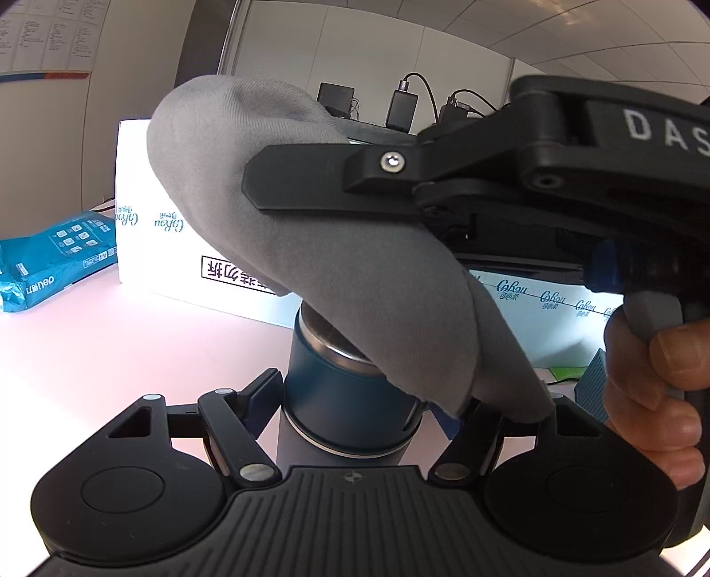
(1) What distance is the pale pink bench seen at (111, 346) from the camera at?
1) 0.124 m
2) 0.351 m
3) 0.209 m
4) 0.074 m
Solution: 2) 0.351 m
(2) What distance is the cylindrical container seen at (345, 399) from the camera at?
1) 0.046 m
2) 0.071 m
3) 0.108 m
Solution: 3) 0.108 m
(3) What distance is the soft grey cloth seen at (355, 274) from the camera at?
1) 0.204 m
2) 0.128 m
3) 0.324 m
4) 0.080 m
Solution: 4) 0.080 m
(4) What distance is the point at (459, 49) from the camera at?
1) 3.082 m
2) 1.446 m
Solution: 1) 3.082 m
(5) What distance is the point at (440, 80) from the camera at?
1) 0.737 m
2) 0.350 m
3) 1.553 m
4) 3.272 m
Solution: 4) 3.272 m
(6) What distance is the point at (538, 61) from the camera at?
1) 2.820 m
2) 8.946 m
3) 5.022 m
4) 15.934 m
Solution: 1) 2.820 m
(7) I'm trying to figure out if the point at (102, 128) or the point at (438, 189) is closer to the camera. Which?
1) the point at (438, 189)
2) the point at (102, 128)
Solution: 1) the point at (438, 189)
